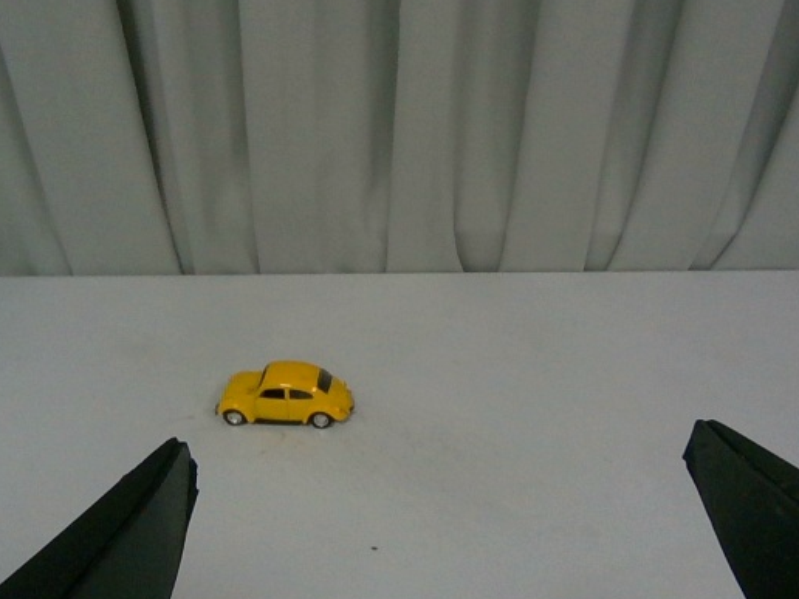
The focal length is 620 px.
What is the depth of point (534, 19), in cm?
55.6
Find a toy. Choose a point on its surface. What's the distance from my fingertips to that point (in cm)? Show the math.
Where the fingertips would meet: pixel (412, 443), depth ≈ 10.0 cm
Toy: pixel (293, 390), depth ≈ 46.6 cm
Forward = object depth - fingertip depth = 46.6 - 10.0 = 36.6 cm
Right of the fingertips ≈ -6.1 cm
Down from the fingertips ≈ 4.3 cm
Distance = √(forward² + right² + down²) = √(36.6² + (-6.1)² + 4.3²) = 37.4 cm
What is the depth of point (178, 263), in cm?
68.6
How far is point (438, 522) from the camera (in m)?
0.41
